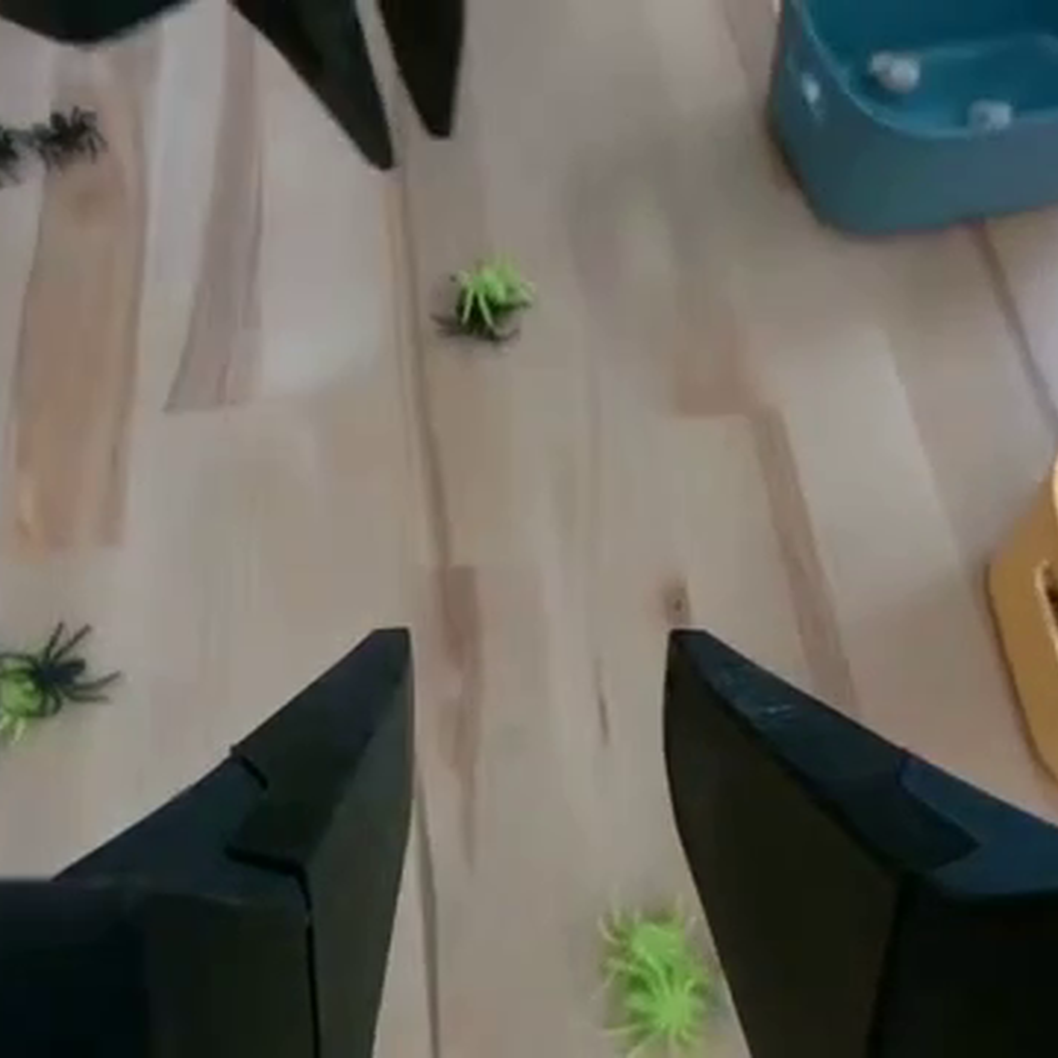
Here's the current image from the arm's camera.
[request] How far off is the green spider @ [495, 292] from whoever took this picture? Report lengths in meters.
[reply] roughly 0.336m
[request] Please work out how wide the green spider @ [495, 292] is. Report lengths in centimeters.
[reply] roughly 2.7cm
